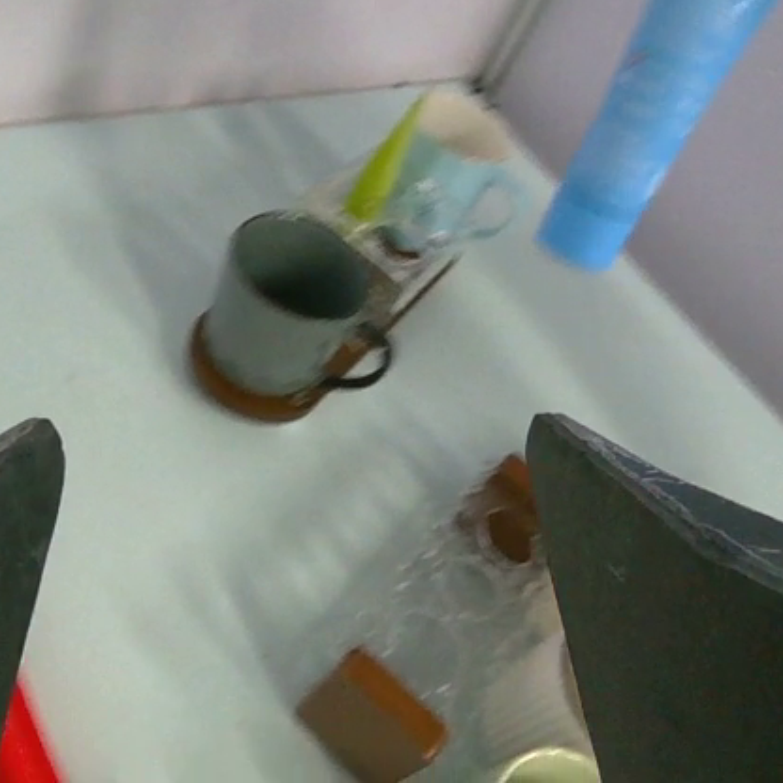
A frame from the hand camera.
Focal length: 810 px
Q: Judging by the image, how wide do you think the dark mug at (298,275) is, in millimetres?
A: Maybe 101 millimetres.
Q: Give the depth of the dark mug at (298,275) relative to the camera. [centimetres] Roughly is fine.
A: Maybe 54 centimetres.
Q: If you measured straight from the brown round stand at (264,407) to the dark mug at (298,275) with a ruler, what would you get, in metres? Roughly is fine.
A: I get 0.09 metres.
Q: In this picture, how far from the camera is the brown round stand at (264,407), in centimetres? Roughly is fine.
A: 53 centimetres from the camera.
